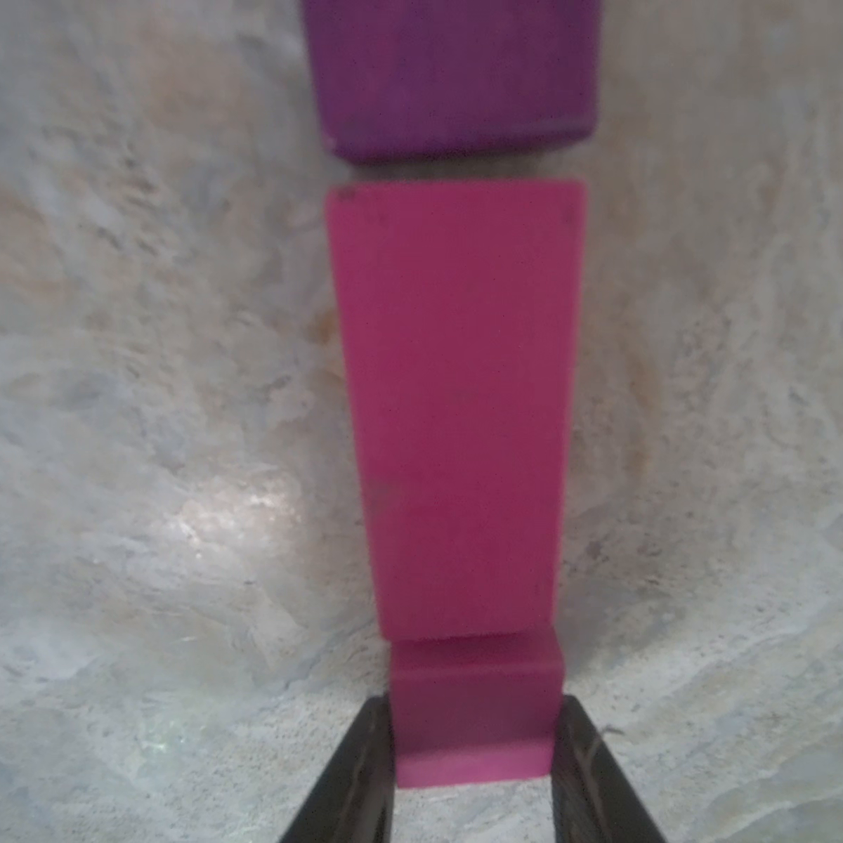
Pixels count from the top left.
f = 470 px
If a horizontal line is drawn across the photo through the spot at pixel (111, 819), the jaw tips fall above it.
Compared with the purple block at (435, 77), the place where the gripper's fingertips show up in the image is lower.
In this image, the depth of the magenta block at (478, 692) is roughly 8 centimetres.
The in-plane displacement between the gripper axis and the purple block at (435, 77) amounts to 0 centimetres left and 10 centimetres up.
